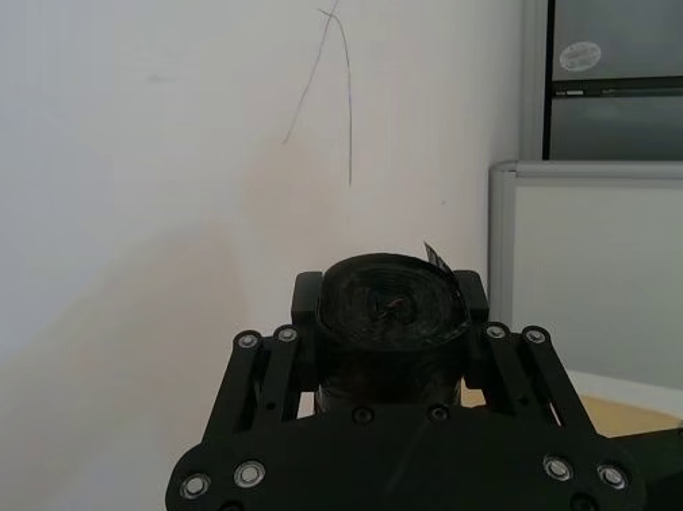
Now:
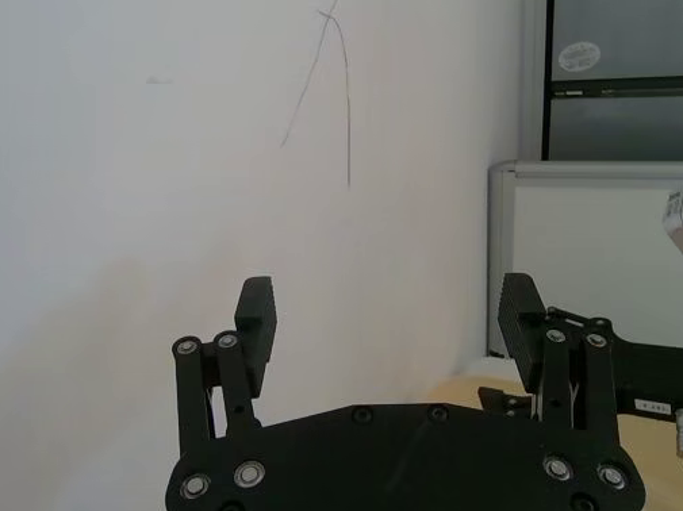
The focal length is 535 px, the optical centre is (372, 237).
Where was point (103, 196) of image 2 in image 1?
[105, 194]
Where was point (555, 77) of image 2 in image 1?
[555, 77]
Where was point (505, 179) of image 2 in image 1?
[505, 178]
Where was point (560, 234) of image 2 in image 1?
[561, 234]
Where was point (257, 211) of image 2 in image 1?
[259, 210]
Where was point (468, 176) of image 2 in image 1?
[469, 176]
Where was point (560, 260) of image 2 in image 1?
[561, 260]
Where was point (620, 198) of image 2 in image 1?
[621, 197]
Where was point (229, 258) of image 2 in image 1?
[230, 257]
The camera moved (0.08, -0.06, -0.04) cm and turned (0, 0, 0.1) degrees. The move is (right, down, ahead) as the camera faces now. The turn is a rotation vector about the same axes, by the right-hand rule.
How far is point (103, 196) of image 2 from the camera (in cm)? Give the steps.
Same point in image 1: (105, 194)
Lens distortion: small
Without the rotation = (105, 194) rotated by (0, 0, -0.1) degrees = (105, 194)
Shift in x = 105 − 103 = 2 px, too small to triangulate
Depth ≈ 18.2 cm
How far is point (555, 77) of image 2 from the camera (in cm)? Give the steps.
Same point in image 1: (555, 77)
Lens distortion: small
Without the rotation = (555, 77) rotated by (0, 0, -0.1) degrees = (555, 77)
Shift in x = 555 − 555 = 0 px, too small to triangulate
Depth ≈ 103.5 cm
